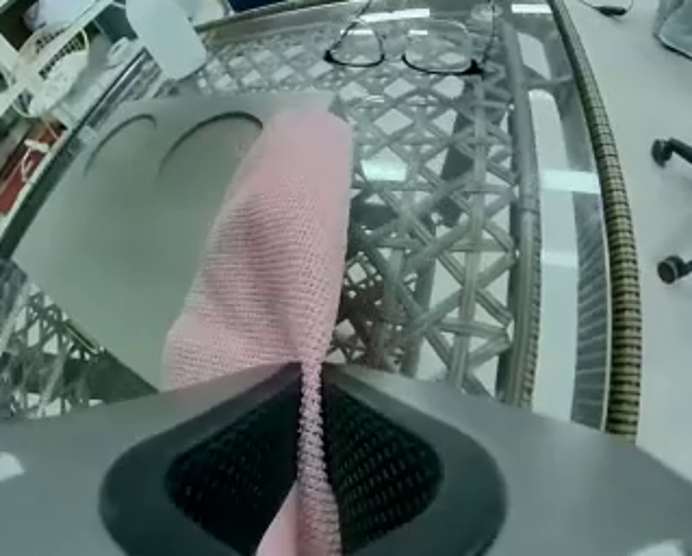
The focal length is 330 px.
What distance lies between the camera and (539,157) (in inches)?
7.39

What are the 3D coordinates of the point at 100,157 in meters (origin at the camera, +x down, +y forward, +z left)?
(-0.093, 0.219, 0.208)

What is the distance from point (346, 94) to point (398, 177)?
106 millimetres

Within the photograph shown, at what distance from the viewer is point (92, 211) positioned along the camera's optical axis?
7.54 inches

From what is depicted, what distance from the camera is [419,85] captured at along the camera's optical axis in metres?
0.235

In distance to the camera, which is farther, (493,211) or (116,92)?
(116,92)

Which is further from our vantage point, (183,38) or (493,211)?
(183,38)

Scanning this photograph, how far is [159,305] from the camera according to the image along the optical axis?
5.91 inches

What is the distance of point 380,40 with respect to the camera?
0.268 meters

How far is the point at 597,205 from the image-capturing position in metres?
0.167

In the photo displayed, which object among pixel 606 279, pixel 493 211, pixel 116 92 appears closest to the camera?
pixel 606 279

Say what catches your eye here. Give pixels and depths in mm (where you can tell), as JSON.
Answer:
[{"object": "cloth", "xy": [272, 266]}, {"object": "box", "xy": [131, 222], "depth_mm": 176}]

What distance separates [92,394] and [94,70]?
2.467 metres

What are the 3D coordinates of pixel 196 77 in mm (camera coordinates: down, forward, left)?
(-250, 337, 191)

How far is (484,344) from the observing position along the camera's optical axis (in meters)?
0.167

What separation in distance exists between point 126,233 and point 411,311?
0.173 meters

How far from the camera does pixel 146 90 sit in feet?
1.198

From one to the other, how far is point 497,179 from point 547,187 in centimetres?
3.1
